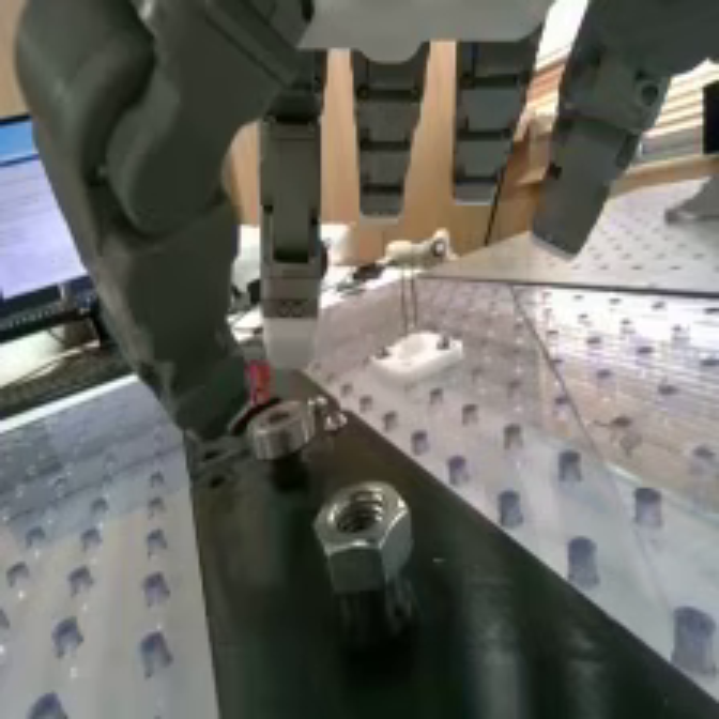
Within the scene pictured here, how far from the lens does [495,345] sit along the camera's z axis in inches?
9.28

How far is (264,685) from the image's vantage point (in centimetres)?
8.7

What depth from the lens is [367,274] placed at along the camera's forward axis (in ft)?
3.227

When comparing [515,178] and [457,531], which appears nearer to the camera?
[457,531]

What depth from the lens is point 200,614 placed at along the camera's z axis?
4.72 inches

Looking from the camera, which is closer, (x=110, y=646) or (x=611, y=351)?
(x=110, y=646)

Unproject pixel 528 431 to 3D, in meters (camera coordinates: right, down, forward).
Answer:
(0.058, 0.020, 0.156)

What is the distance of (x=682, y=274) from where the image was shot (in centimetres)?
25.9

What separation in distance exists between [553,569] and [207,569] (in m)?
0.091

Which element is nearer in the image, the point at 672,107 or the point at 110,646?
the point at 110,646

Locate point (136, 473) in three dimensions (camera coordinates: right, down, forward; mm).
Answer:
(-111, 42, 214)

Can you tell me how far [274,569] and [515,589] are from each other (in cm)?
6.0

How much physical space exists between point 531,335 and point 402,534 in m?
0.170

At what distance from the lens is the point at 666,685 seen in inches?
2.73

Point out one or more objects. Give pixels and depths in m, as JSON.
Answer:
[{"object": "small white holder", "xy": [418, 354], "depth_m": 0.229}, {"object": "bearing", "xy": [284, 428], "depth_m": 0.147}, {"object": "hex nut", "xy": [364, 537], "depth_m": 0.086}, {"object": "black plate", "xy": [467, 643], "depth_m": 0.084}]

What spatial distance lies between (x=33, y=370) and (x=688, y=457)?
3.949 feet

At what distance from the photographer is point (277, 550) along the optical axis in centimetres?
12.2

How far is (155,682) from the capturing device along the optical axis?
0.105m
